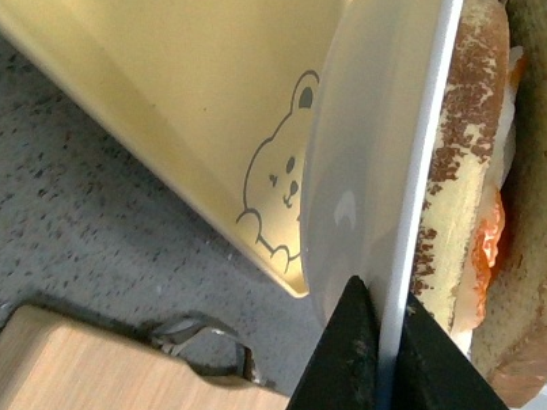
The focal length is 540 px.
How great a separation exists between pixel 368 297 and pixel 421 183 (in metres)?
0.026

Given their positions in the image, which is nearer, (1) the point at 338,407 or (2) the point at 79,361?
(1) the point at 338,407

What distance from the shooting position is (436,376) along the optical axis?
72 mm

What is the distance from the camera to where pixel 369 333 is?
8.3 centimetres

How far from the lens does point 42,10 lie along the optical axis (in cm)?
13.7

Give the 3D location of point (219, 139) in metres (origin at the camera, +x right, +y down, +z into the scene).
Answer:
(-0.021, -0.027, 0.222)

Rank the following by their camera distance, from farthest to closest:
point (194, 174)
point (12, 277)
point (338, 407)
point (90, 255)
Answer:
point (194, 174), point (90, 255), point (12, 277), point (338, 407)

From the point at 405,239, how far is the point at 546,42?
0.062 meters

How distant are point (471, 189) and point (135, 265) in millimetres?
141

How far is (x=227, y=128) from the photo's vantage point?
0.225 metres

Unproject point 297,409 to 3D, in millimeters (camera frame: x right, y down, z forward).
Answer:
(3, 25, 68)

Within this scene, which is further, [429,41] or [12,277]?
[12,277]

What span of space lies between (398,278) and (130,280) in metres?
0.145

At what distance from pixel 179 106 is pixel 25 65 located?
58 mm

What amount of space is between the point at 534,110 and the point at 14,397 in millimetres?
150

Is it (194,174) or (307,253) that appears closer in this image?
(307,253)

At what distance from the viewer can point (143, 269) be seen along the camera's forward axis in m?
0.209

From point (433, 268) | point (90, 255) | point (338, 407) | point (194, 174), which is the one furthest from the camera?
point (194, 174)

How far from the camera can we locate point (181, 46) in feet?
0.615

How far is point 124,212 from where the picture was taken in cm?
19.1

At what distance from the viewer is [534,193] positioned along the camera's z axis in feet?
0.359

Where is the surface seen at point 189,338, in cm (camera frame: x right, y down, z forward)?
(-3.5, 5.7, 23.4)

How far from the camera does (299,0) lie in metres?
0.251
